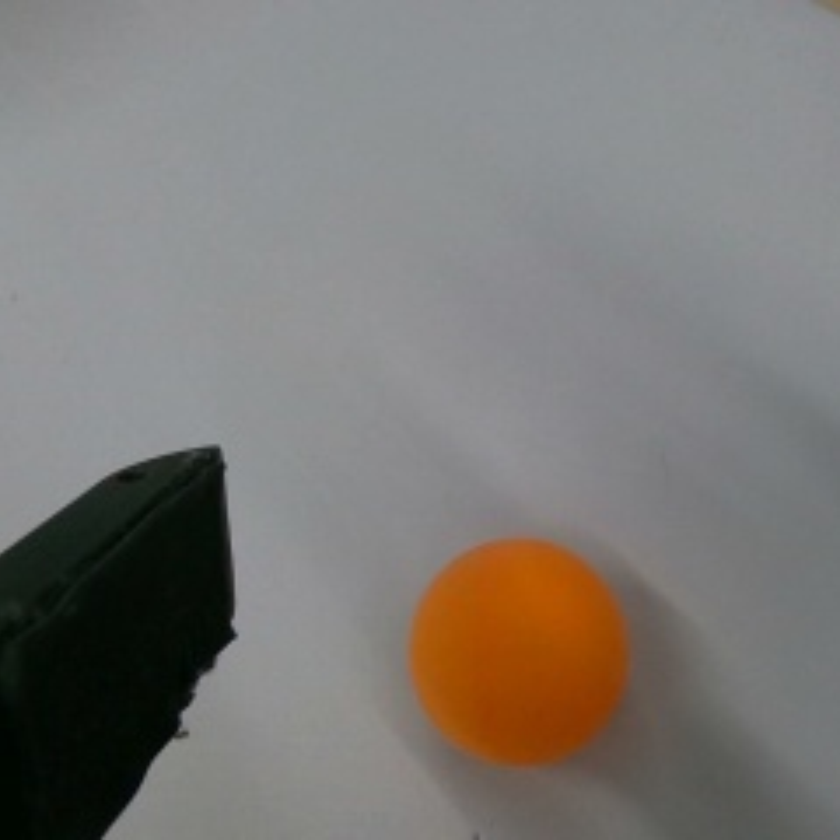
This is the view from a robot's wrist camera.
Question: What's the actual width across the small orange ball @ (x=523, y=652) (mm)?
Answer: 38 mm

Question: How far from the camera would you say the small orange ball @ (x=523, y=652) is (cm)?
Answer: 12.3 cm

